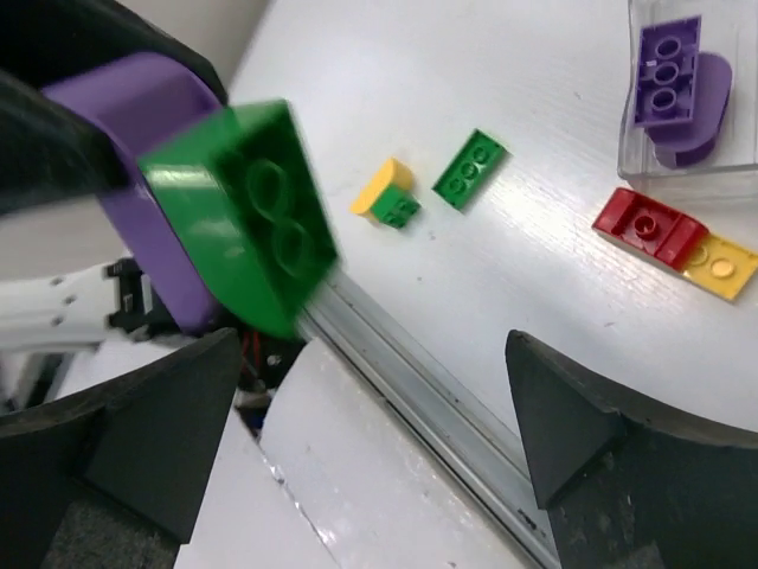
Query: Which vertical edge of the picture, right or left, is nearest to the green block at pixel <232, 184>?
Result: left
Query: If the camera may only move in a straight line, which of the green block at pixel <232, 184> or the green lego at pixel <396, 206> is the shorter trip to bump?
Result: the green block
Query: Were the purple lego at pixel <669, 46> dragged directly toward the gripper, would it drift left or right in this view?
Result: left
Query: If a crop mistakenly cut the green block at pixel <232, 184> out of the photo, which half was removed, right or left?
Result: left
Query: After a horizontal flip of this photo, the purple lego at pixel <669, 46> would be on which side of the gripper: left or right?
Result: left
Query: Imagine walking toward the camera from a point far beyond both objects along its line of sight. Which would you reach first, the purple lego at pixel <669, 46> or the green lego at pixel <396, 206>?
Result: the green lego
